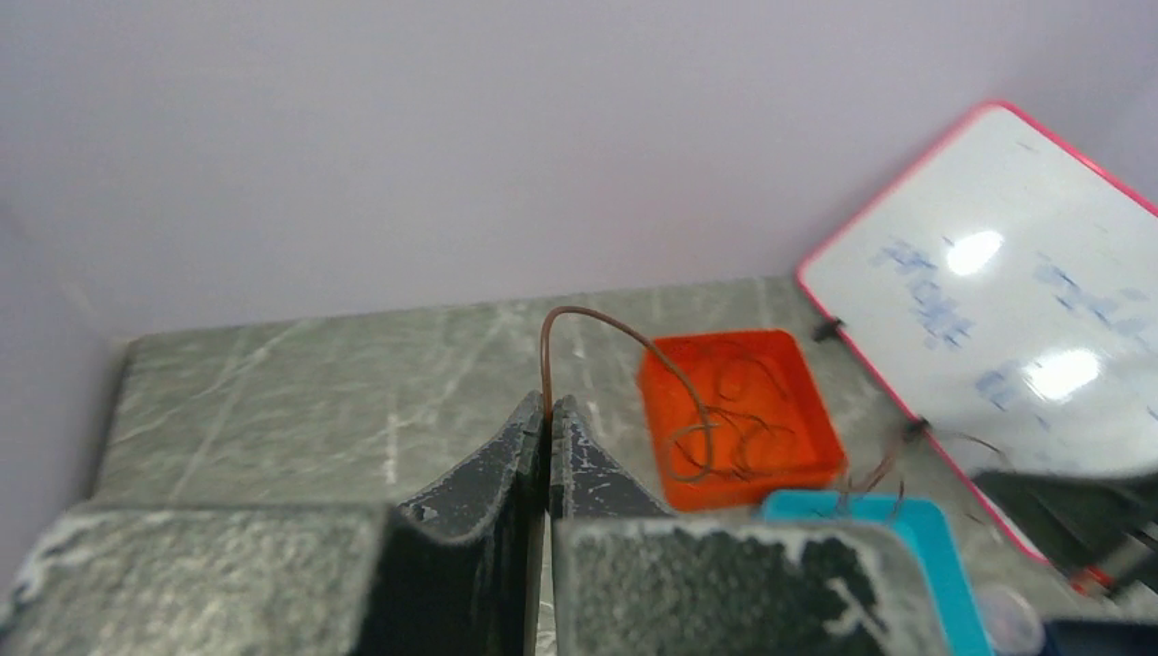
> Turning the picture 90 degrees anticlockwise into portrait, which half would hold the teal tray near column 918, row 522, the bottom or top?
top
> Which way should the orange tray near column 777, row 450 be pushed to move it toward the middle of the photo, left or right?
left
